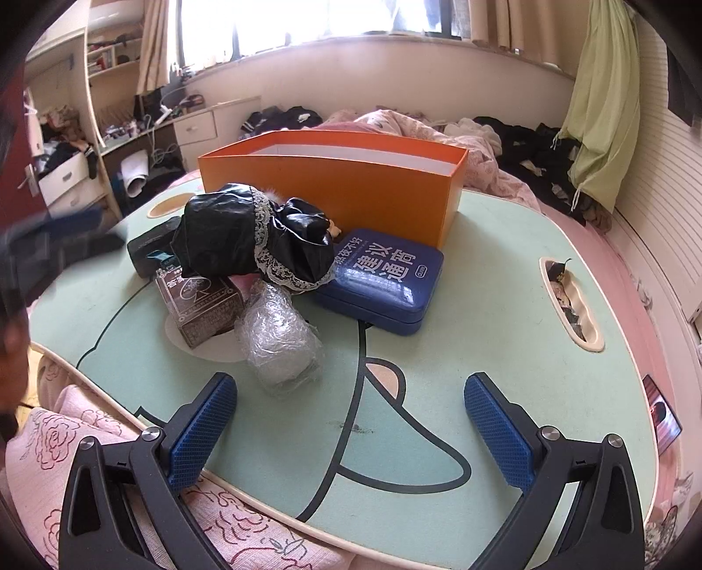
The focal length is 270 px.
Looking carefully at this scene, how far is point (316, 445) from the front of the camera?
9.5 cm

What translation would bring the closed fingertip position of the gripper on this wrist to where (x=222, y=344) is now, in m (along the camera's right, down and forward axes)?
(-0.070, -0.010, 0.002)

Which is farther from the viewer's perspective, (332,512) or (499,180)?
(499,180)

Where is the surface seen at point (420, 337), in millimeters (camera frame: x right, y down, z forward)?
(36, 22, 135)

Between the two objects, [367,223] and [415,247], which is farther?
[367,223]

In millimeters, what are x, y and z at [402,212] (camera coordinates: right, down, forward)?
(34, -55, 170)

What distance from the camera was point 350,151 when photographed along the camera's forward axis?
0.877ft

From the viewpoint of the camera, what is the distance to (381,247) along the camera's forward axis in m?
0.160

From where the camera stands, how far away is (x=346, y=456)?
9.1cm

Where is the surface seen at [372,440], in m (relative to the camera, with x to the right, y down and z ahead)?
(0.009, 0.058, 0.096)

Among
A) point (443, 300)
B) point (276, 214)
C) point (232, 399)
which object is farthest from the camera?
point (443, 300)

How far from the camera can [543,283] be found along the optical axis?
16.9 cm

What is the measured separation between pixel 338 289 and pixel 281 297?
0.118ft

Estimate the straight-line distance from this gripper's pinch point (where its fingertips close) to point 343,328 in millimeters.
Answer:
23

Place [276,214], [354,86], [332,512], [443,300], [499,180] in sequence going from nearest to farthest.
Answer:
[332,512] < [276,214] < [443,300] < [499,180] < [354,86]

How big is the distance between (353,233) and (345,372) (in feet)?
0.306

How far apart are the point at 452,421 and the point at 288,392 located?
0.073m

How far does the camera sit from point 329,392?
0.113 m

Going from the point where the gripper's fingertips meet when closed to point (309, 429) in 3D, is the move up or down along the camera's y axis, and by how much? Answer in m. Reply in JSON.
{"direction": "down", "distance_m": 0.018}

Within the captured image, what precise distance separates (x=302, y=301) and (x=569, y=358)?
0.166 meters

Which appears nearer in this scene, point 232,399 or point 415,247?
point 232,399

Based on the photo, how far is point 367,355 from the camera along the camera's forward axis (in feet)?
0.420

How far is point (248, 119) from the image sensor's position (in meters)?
1.271

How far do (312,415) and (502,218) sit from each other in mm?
267

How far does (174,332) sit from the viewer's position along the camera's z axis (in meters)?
0.136

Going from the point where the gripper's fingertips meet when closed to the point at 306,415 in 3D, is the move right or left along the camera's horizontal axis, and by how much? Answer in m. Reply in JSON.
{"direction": "left", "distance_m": 0.020}

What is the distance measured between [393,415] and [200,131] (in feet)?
5.482
